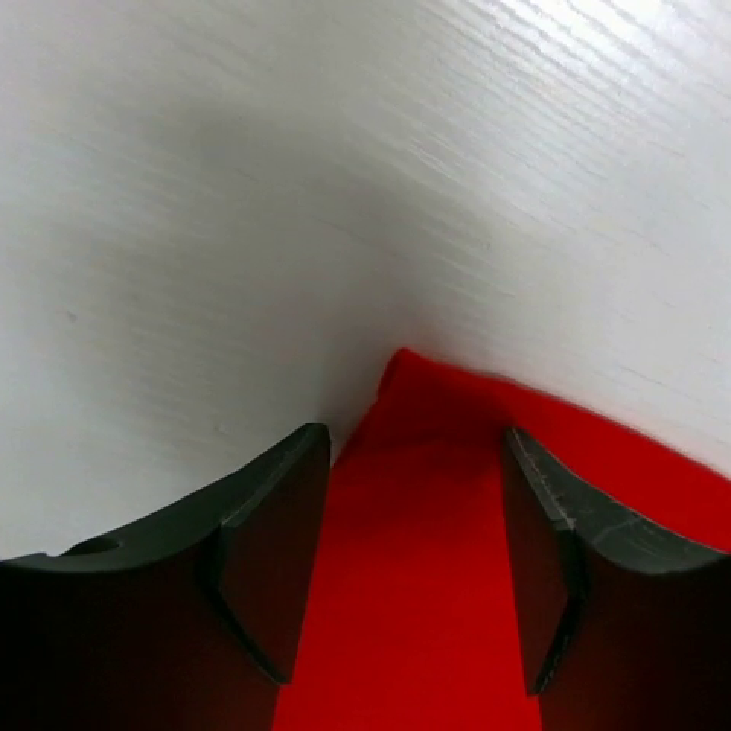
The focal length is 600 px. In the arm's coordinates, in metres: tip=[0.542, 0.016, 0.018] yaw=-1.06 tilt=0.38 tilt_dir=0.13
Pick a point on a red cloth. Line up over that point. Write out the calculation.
Red cloth: pixel (408, 646)
Spot straight below the gripper: (410, 433)
Error right in the picture ~ -0.003 m
Error up in the picture ~ -0.085 m
Picture right, in the arm's axes = (cos(yaw), sin(yaw)) = (cos(-1.06), sin(-1.06)) = (0.489, -0.872)
Picture up, in the arm's axes = (-sin(yaw), cos(yaw)) = (0.872, 0.489)
Move = error right * picture right + error up * picture up = -0.003 * (0.489, -0.872) + (-0.085) * (0.872, 0.489) = (-0.076, -0.039) m
New position = tip + move = (0.542, 0.016) + (-0.076, -0.039) = (0.466, -0.023) m
Length of the move = sqrt((-0.076)**2 + (-0.039)**2) = 0.085 m
Already lined up (within 0.02 m)? 0.085 >= 0.02, so no
